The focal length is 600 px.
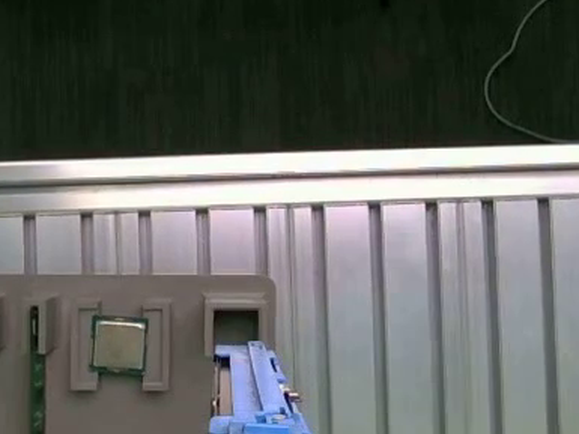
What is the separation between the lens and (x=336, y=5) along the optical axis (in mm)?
1272

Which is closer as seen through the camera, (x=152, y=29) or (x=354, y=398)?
(x=354, y=398)

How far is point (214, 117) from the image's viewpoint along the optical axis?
1230mm

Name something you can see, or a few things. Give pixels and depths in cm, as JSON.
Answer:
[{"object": "green memory stick", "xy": [38, 385], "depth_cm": 36.7}, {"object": "small square silver chip", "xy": [119, 346], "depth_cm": 37.4}]

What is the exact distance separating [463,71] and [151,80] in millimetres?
657

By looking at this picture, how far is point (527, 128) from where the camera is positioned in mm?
1313

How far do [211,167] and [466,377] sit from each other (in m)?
0.228

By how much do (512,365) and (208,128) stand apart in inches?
35.79

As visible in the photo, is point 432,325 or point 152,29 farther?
point 152,29

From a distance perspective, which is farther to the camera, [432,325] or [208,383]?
[432,325]

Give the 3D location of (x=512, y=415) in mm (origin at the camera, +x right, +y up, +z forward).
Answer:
(153, -137, 425)

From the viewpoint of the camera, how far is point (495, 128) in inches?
51.36

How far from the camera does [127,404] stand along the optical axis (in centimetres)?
38.3

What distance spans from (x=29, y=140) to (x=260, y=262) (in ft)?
3.118

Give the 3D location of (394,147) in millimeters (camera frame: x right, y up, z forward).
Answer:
(216, 144, 1275)

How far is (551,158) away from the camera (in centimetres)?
43.6

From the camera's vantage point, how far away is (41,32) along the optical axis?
1.194 m

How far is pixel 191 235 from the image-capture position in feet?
1.323
